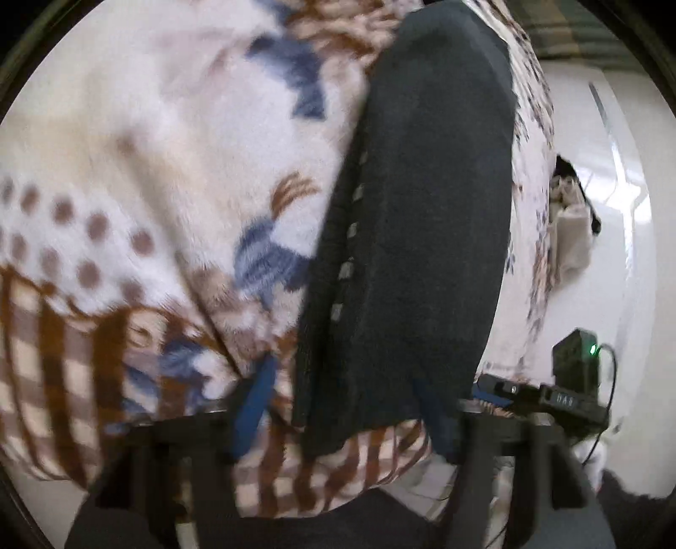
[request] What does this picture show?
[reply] A gripper is held over a folded dark grey cloth item lying on a patterned, fuzzy blanket, with another black device and a pale shiny floor visible at the right.
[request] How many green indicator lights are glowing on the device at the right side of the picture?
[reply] One
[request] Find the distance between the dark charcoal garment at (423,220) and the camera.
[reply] approx. 6 in
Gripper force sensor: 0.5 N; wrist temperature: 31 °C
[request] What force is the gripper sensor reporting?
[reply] The gripper force sensor reports 0.5 N.
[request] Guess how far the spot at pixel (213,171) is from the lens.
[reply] approx. 3 in
